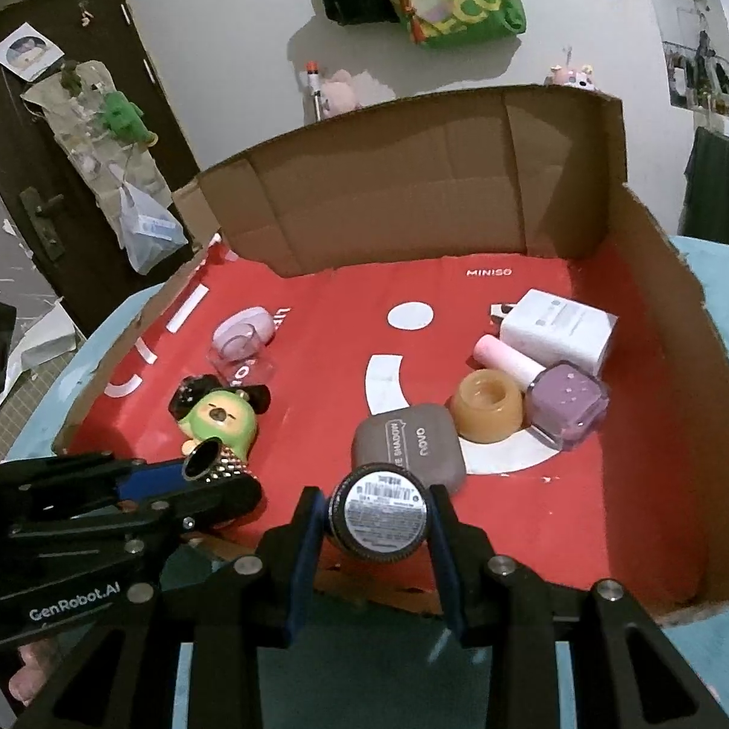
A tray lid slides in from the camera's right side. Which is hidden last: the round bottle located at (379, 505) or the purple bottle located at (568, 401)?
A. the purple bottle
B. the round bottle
B

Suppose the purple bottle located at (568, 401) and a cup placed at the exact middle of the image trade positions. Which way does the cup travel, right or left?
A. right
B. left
A

